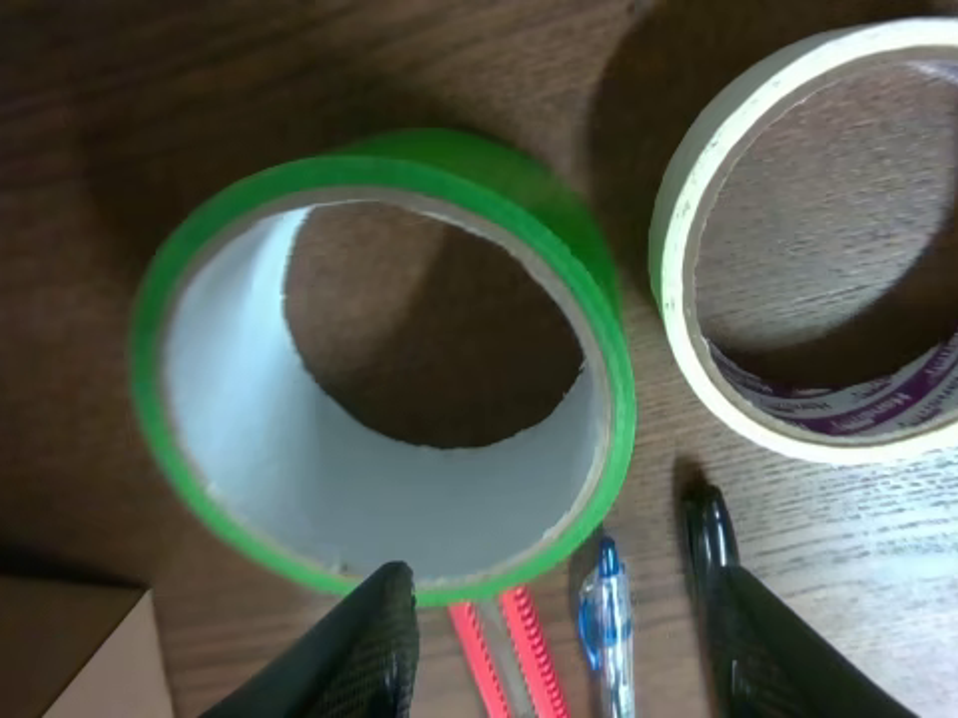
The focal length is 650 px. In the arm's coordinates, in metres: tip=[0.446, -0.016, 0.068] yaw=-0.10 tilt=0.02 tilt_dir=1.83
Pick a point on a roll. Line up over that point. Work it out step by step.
Roll: pixel (901, 415)
Going straight down, the gripper lands at: (566, 475)
Error right in the image: about 0.077 m
Error up in the image: about -0.001 m
Image right, in the arm's axes = (cos(yaw), sin(yaw)) = (cos(-0.10), sin(-0.10)) = (0.995, -0.100)
Image up, in the arm's axes = (-sin(yaw), cos(yaw)) = (0.100, 0.995)
Move = error right * image right + error up * image up = 0.077 * (0.995, -0.100) + (-0.001) * (0.100, 0.995) = (0.077, -0.009) m
Goal = tip + move = (0.446, -0.016) + (0.077, -0.009) = (0.523, -0.025) m
Length of the move = sqrt(0.077^2 + (-0.009)^2) = 0.078 m
Lined up already (within 0.02 m)? 0.078 >= 0.02, so no
